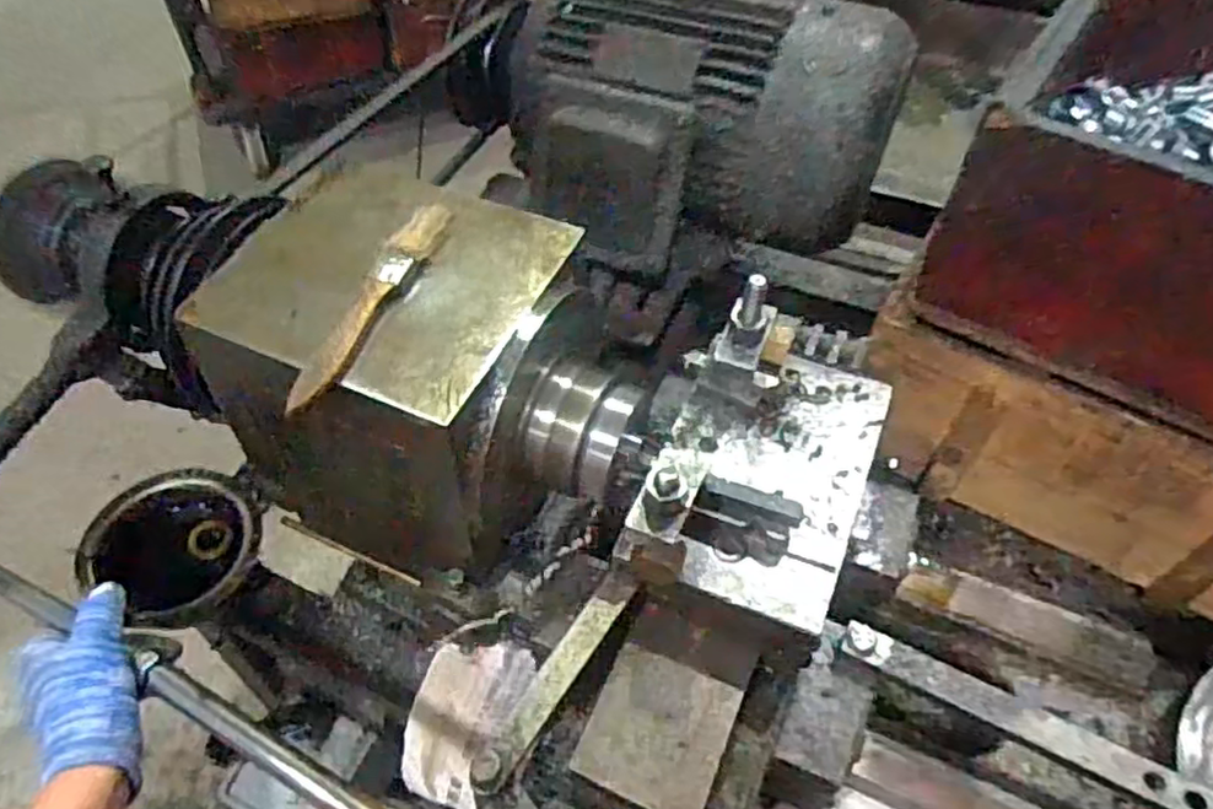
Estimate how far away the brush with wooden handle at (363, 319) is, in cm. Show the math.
Edges: (442, 205), (285, 415)
Real size ≈ 13.6 cm
Size in pixels = √((442 − 285)² + (415 − 205)²) = 262 px
Focal length ≈ 820 px
Depth = focal length × real size ÷ size in pixels = 820 × 13.6 ÷ 262 = 42.6 cm
